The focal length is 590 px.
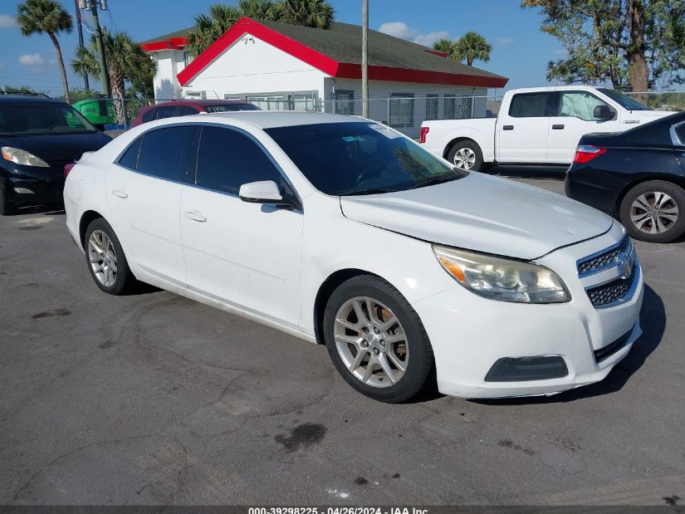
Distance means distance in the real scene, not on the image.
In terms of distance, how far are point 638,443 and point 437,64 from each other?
28.8 metres

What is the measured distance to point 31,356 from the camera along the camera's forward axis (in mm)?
4101

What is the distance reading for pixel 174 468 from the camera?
2.81 m

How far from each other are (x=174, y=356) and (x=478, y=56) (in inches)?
1833

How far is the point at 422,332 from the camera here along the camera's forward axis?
2.99 metres

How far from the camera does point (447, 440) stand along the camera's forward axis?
298cm

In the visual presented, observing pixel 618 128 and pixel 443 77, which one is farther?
pixel 443 77

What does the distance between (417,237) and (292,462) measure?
1.29m

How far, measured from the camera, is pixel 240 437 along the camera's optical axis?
306cm

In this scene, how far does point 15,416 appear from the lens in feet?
10.9

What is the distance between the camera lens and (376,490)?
2627mm

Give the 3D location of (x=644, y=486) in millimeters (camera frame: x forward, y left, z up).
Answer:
(2604, -1346, -1021)

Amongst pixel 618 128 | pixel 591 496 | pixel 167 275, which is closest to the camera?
pixel 591 496

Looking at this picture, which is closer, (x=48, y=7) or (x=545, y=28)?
(x=545, y=28)

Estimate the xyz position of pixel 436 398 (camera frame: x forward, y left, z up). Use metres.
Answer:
(3.38, -0.54, -0.82)

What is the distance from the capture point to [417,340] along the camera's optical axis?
3.01 meters

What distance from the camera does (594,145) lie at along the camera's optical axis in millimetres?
6890

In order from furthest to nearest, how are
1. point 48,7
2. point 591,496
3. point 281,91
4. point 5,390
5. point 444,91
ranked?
point 48,7, point 444,91, point 281,91, point 5,390, point 591,496

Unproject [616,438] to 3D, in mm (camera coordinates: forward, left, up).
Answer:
(2953, -1384, -918)

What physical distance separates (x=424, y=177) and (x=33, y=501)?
9.84 feet

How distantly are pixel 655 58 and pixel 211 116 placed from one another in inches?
974

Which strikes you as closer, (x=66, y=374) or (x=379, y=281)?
(x=379, y=281)

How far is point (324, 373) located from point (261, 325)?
956 mm
